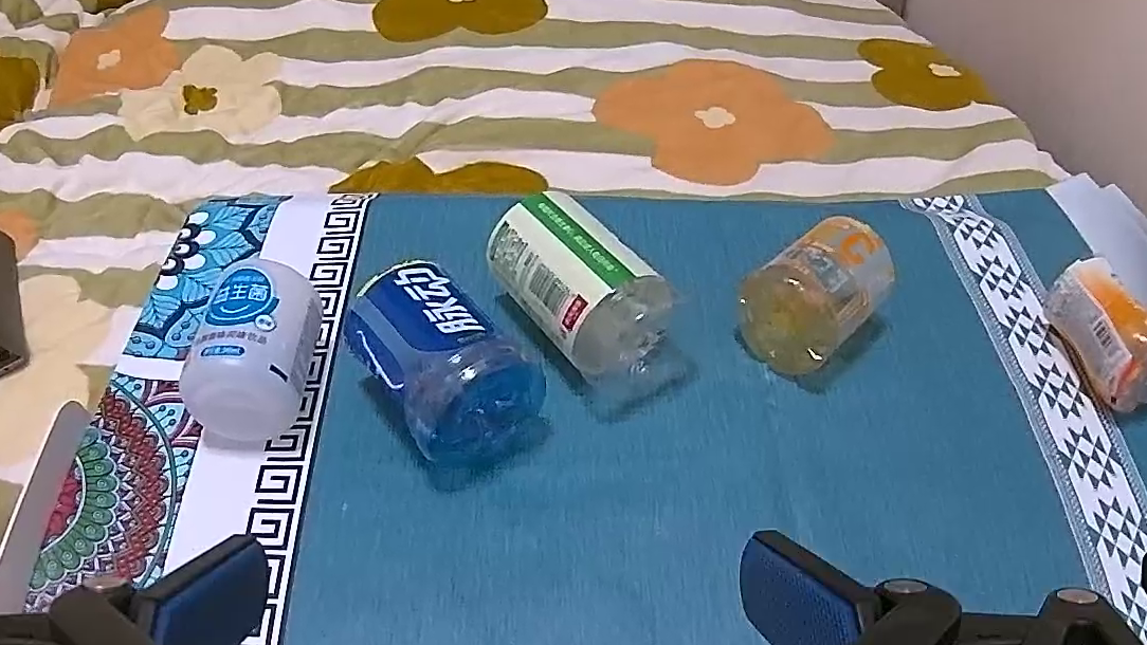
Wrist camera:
What's the physical length of the white cup @ 251,351? [mm] Roughly is fine. Digits only.

96

If I drew a straight line from the green-banded cup @ 582,293 to the blue cup @ 445,360, how long would it be? [mm] Roughly is fine. Digits only.

76

What's the distance from my viewpoint to the white cup @ 251,351? [mm] Roughly is fine. Digits only.

348

Tell me the distance between the camera and the green-banded cup @ 582,293. [mm] Roughly is fine. Digits only.

369

